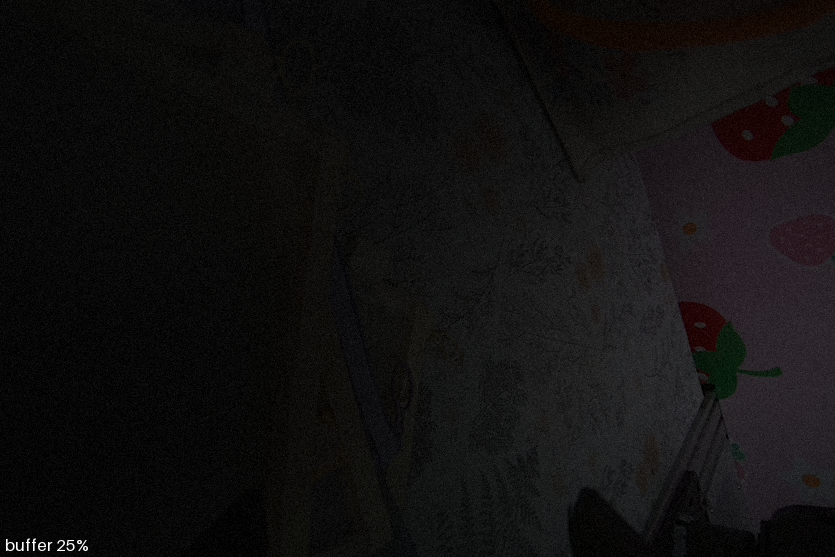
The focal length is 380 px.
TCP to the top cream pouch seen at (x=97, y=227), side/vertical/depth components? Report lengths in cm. 11.8 cm to the left, then 4.3 cm up, then 6.9 cm forward
